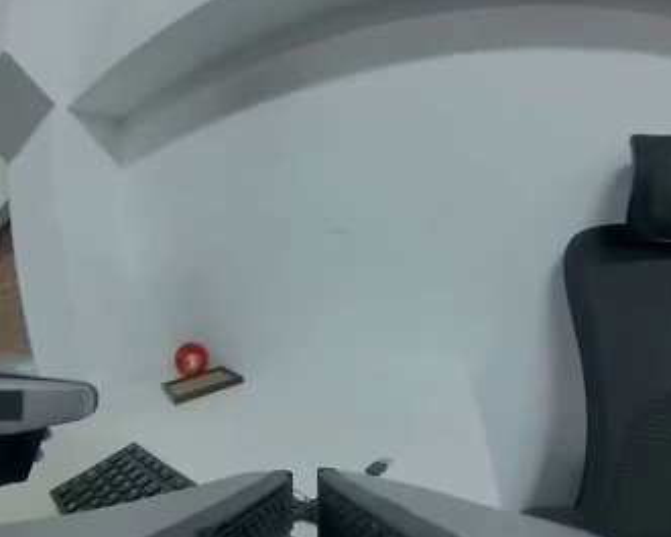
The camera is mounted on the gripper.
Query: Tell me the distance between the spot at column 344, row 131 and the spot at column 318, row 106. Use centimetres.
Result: Straight line: 7.7 centimetres.
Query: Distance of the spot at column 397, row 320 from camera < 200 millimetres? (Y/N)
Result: N
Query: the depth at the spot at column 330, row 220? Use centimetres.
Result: Somewhere near 58.6 centimetres.
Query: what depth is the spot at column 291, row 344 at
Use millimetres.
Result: Around 622 millimetres.
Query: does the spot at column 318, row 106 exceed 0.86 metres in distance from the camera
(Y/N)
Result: N
